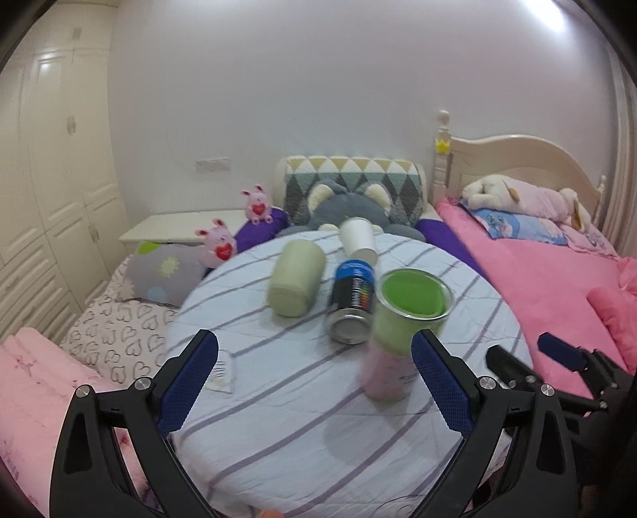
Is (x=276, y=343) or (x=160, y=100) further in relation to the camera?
(x=160, y=100)

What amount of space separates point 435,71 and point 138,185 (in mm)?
2047

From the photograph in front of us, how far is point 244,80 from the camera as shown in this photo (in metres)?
1.012

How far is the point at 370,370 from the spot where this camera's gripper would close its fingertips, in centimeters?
12.2

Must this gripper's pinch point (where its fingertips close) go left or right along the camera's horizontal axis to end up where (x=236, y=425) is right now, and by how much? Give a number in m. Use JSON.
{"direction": "left", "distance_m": 0.078}

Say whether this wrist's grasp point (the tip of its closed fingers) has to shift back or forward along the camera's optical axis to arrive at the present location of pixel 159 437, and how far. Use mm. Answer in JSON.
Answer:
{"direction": "back", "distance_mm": 87}

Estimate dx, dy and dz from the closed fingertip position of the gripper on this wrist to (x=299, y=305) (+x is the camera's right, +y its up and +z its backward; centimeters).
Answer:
(-1.8, -2.3, -19.2)

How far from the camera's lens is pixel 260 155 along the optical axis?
4.086 feet

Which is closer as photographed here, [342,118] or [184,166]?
[342,118]

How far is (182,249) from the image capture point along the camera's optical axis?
3.526ft

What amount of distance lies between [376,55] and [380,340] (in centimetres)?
130.1

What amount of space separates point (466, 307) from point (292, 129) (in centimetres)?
117.0

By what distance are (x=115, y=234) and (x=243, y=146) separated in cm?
126.6

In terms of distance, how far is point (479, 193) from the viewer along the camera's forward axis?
0.963 meters

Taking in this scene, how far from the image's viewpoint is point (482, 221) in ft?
3.017

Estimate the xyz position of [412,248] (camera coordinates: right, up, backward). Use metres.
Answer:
(0.212, 0.028, -0.495)

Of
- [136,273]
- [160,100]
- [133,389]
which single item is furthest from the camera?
[160,100]

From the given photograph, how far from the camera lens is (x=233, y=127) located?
117.1cm

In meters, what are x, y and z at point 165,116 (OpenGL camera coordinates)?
(-0.940, 0.922, -1.144)

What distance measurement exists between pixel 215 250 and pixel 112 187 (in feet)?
5.085

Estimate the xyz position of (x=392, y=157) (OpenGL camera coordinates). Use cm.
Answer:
(41.3, 54.4, -115.3)

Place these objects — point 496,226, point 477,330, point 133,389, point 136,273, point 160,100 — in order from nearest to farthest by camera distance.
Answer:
point 133,389 < point 477,330 < point 496,226 < point 136,273 < point 160,100

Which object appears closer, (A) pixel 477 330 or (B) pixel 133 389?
(B) pixel 133 389

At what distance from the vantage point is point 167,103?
109.7 centimetres

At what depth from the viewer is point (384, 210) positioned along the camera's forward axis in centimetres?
100.2

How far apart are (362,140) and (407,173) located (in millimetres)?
291

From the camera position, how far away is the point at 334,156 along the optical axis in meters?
1.197
